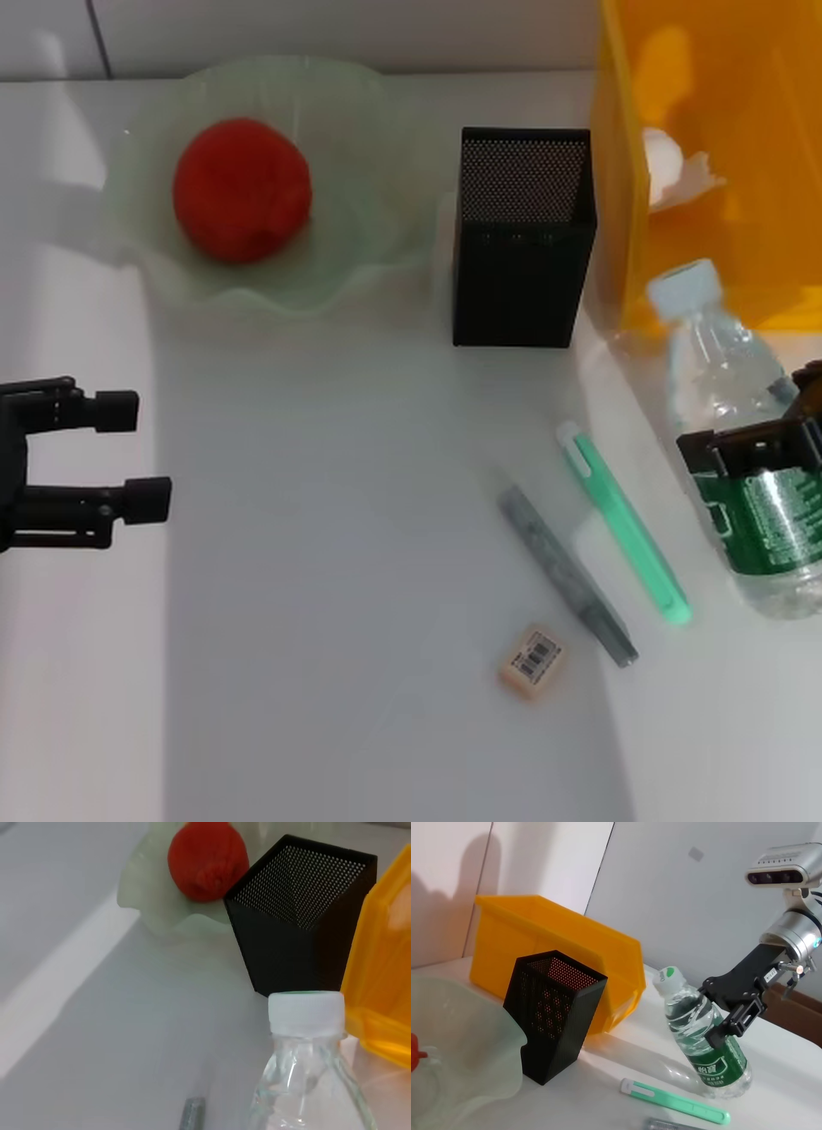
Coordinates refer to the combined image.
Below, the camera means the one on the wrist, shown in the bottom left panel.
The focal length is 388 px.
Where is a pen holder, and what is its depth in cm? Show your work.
Position in the image: (302, 918)
Endpoints: (264, 996), (316, 841)
Size in the image = sqrt((316 - 264)^2 + (996 - 841)^2) = 163 px
True size: about 12.8 cm
Distance = focal length * true size / size in the image = 388 * 12.8 / 163 = 30.5 cm
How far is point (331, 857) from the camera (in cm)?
26.2
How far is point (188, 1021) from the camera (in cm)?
33.8
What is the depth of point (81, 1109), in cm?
31.5
